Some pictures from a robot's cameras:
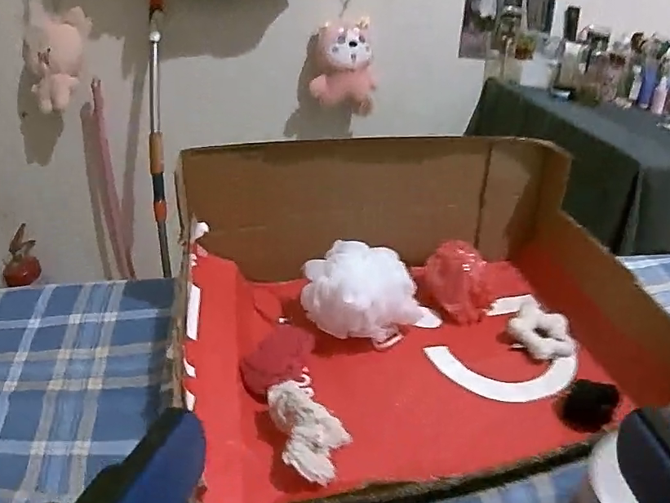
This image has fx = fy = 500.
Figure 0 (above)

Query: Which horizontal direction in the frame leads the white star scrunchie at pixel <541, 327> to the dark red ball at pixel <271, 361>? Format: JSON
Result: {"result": "left"}
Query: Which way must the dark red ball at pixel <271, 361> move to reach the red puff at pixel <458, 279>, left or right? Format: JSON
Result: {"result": "right"}
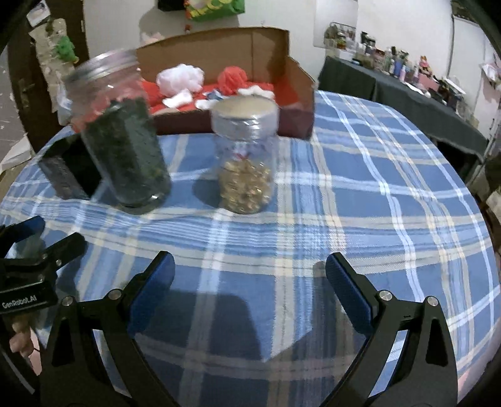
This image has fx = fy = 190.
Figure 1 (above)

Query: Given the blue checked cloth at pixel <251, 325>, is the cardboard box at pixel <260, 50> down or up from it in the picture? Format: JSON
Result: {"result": "up"}
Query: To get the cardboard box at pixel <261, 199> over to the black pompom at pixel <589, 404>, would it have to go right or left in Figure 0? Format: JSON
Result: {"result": "right"}
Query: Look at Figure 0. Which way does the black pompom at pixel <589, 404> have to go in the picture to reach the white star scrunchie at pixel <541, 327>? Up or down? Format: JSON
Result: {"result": "up"}
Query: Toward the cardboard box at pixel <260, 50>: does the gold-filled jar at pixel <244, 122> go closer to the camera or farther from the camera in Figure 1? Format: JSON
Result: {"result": "farther"}
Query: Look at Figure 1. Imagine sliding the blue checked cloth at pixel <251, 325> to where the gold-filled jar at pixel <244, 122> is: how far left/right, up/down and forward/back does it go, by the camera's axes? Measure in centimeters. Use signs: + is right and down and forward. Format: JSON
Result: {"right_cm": -0.4, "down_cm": -11.1, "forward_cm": 0.3}
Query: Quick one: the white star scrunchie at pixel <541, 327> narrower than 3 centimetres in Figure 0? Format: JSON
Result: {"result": false}
